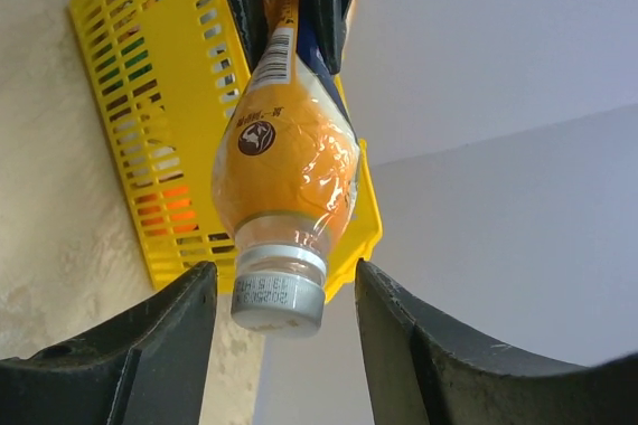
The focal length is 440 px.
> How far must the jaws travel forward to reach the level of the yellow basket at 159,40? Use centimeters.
~36.3 centimeters.
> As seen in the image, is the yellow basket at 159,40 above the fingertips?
Yes.
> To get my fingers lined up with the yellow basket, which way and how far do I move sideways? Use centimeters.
Left by 13.7 centimeters.
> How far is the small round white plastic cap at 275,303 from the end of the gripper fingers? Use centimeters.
~1.8 centimeters.
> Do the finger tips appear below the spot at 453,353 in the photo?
No.
